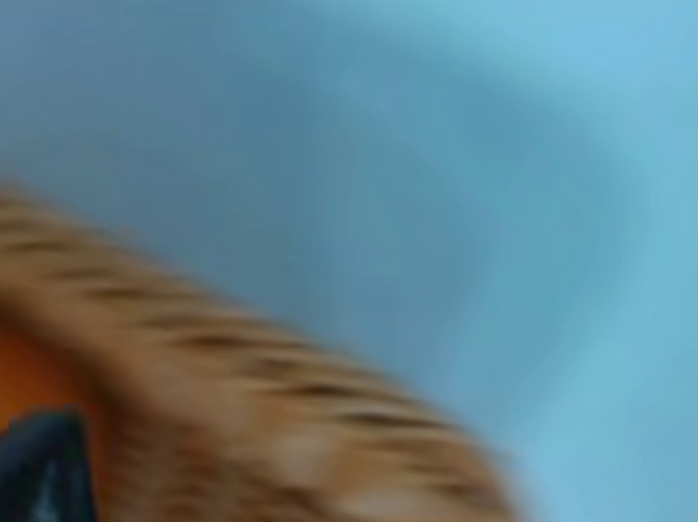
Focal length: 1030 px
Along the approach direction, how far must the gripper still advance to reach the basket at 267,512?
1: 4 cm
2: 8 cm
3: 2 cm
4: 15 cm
4
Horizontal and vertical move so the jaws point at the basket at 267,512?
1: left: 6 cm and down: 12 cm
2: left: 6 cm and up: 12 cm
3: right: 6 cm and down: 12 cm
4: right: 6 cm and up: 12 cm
1
